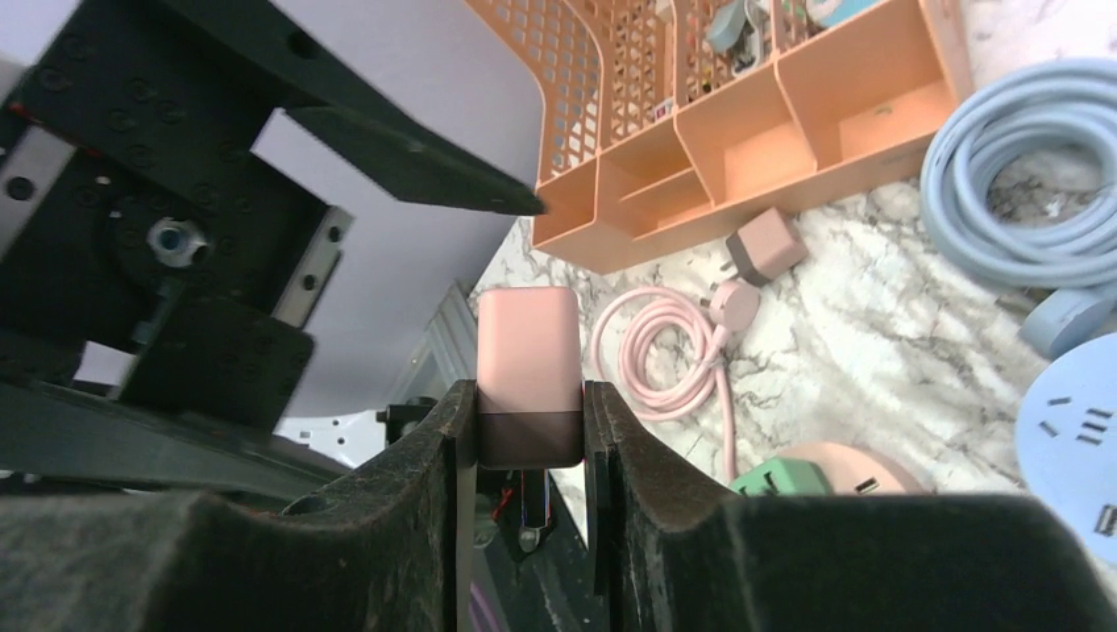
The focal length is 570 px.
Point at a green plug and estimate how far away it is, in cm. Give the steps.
Position in the image: (785, 477)
Endpoints: (739, 477), (823, 476)
Span in the image = √((823 − 739)² + (477 − 476)²) = 84 px
Physical span ≈ 4.9 cm
Depth = focal length × physical span / span in the image = 570 × 4.9 / 84 = 33.2 cm
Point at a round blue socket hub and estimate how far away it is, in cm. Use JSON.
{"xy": [1068, 408], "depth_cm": 25.9}
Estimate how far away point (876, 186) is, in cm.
37.9
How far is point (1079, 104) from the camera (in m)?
0.274
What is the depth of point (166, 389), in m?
0.160
